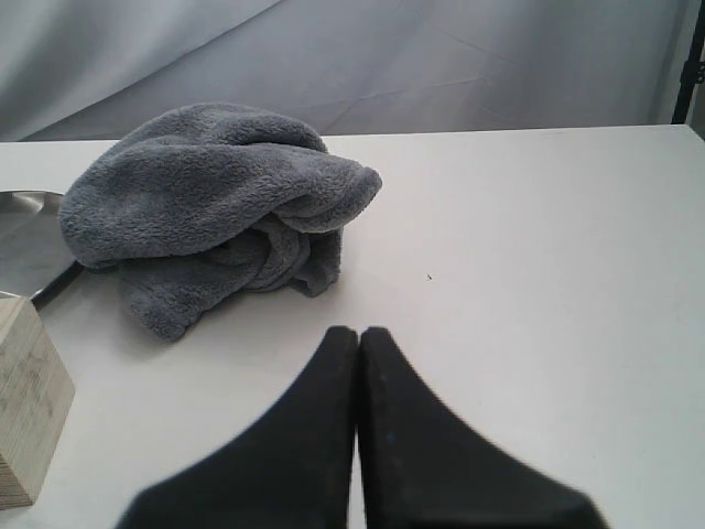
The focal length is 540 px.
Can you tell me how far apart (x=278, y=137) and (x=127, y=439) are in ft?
0.719

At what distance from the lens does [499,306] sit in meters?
0.386

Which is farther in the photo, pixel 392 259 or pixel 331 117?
pixel 331 117

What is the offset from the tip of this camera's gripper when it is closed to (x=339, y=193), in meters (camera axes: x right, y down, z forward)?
(-0.009, -0.065, 0.230)

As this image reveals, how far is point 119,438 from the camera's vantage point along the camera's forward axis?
12.31 inches

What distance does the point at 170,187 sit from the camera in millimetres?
360

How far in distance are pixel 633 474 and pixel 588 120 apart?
81.1 centimetres

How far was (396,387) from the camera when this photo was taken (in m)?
0.089

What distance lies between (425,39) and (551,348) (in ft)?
2.368

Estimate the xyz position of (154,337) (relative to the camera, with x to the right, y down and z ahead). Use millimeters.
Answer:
(-137, 66, 380)

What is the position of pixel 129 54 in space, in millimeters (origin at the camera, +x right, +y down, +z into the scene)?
(-409, -347, 1012)

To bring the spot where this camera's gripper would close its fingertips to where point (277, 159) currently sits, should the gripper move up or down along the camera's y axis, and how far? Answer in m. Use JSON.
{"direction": "up", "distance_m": 0.088}

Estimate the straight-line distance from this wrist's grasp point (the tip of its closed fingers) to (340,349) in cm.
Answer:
2.1

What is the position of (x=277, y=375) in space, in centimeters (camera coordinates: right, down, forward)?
(-4.7, 8.4, 34.5)

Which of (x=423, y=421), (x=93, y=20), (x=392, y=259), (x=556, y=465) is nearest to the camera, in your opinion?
(x=423, y=421)

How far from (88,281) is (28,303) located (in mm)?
138

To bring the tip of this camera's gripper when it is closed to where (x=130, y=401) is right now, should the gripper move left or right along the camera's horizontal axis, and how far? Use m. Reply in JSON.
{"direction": "left", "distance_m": 0.136}

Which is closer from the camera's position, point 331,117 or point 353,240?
point 353,240

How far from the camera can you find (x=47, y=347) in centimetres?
31.6

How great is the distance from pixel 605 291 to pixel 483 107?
662mm

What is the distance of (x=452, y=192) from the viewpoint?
0.526m

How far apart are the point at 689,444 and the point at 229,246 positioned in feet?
0.986

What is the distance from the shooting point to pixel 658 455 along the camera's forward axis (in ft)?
0.938

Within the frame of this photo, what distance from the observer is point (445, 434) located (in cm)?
7.4

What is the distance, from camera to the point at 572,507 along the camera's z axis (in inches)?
2.17

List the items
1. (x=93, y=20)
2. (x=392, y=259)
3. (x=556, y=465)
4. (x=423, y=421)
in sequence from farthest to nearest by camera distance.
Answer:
(x=93, y=20) → (x=392, y=259) → (x=556, y=465) → (x=423, y=421)

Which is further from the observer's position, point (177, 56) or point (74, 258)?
point (177, 56)
